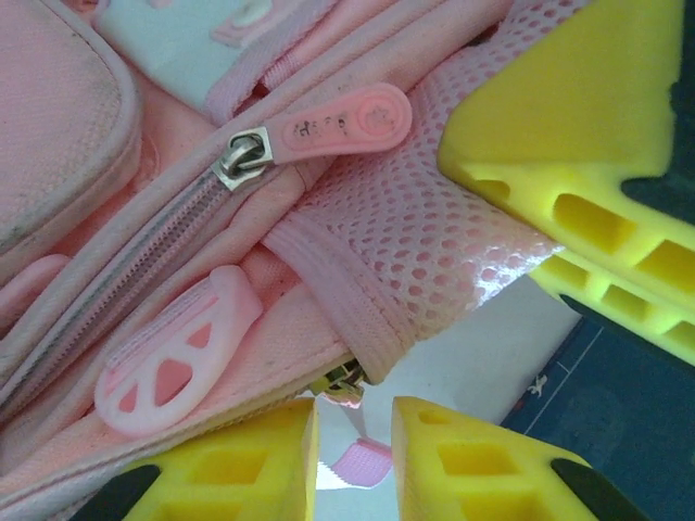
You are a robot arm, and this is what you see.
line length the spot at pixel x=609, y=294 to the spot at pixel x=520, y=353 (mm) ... 194
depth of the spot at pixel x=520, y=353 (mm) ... 250
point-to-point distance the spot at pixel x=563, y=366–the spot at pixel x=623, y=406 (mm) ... 39
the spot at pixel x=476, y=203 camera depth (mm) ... 71
